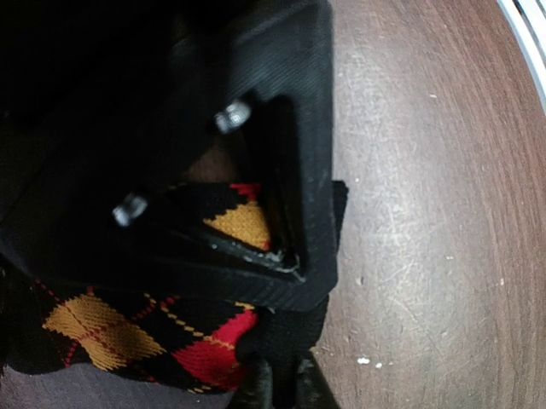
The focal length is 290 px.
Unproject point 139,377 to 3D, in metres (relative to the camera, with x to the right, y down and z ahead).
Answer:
(-0.057, 0.066, 0.094)

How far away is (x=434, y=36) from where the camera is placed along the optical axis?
3.90 inches

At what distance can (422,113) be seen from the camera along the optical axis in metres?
0.098

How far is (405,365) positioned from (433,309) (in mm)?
26

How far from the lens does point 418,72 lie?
0.324 ft

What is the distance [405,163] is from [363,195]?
0.021 metres

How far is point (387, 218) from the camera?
0.321 ft

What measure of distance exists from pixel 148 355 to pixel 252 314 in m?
0.046

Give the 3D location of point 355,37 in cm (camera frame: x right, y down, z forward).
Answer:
(3.1, -7.2, 10.0)

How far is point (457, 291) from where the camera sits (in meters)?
0.097

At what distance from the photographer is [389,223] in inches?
3.85

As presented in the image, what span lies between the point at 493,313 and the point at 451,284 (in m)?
0.030

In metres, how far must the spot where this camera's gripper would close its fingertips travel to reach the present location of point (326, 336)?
0.018

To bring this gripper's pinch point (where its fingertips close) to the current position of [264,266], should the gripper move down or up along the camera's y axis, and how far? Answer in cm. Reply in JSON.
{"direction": "up", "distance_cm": 4.0}

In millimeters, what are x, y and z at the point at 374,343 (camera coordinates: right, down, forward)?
(35, 49, 97)

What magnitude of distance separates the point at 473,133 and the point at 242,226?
10.0cm

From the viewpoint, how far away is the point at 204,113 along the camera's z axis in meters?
0.037

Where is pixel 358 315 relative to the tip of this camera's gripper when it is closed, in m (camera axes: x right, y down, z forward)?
(0.027, -0.016, 0.004)

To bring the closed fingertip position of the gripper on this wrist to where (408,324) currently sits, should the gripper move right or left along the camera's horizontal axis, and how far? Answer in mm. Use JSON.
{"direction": "right", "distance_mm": 48}

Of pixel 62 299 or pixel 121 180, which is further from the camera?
pixel 62 299

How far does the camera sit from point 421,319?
0.097 metres

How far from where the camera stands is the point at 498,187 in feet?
0.321

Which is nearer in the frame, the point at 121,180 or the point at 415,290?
the point at 121,180
